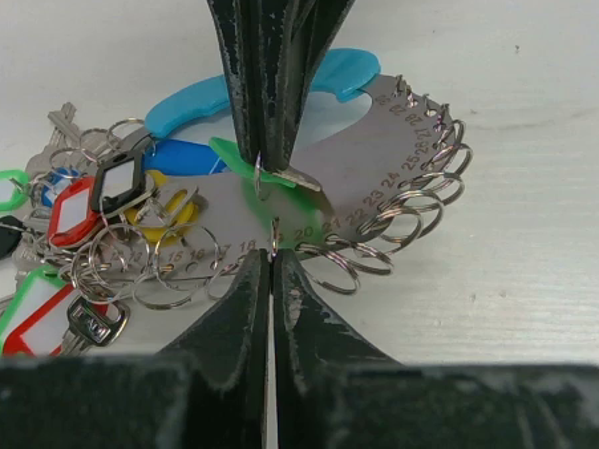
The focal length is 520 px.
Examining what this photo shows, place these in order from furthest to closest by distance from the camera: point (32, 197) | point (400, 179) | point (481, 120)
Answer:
point (32, 197)
point (481, 120)
point (400, 179)

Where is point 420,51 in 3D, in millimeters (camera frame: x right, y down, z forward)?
(57, -81, 240)

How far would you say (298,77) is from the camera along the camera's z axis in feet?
0.444

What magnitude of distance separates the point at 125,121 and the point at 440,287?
17.0 cm

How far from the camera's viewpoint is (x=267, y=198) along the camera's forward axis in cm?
15.7

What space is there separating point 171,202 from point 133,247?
20mm

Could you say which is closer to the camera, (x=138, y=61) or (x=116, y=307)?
(x=116, y=307)

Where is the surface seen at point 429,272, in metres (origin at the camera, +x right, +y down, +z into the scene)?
(0.048, 0.018, 0.197)

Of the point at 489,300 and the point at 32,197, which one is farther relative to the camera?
the point at 32,197

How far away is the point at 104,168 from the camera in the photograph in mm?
209

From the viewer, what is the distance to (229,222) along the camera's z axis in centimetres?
16.4

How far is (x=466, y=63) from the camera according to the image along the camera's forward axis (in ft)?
0.764

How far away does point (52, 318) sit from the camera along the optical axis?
0.214m

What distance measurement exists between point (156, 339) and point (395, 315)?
0.093 metres

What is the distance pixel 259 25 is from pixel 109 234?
10.5cm

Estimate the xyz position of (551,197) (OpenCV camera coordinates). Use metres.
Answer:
(0.096, -0.011, 0.200)

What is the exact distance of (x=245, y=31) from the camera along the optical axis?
118 millimetres

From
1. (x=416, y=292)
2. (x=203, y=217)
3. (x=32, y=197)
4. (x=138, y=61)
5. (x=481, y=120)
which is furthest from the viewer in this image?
(x=138, y=61)

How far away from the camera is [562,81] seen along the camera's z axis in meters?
0.220

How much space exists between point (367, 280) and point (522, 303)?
0.180ft

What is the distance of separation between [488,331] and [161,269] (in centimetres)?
11.4

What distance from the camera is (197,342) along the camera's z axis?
0.276 ft
